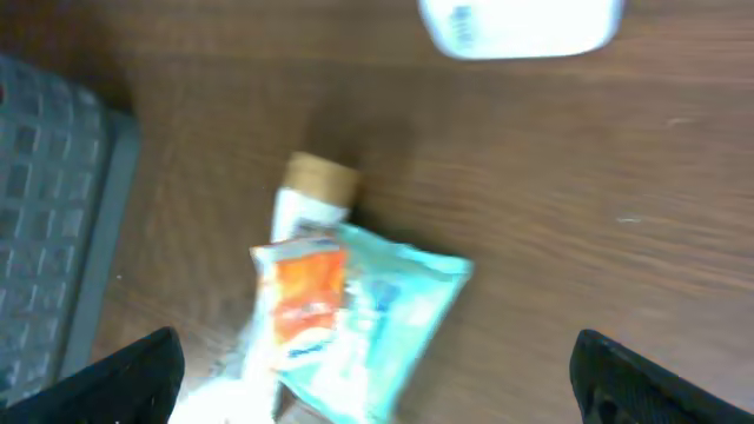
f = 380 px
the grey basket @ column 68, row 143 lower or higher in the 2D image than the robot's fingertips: higher
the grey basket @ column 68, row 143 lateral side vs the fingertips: left
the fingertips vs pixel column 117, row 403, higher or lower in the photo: higher
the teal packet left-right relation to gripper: right
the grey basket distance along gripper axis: 26.4 cm
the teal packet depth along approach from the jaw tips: 11.5 cm
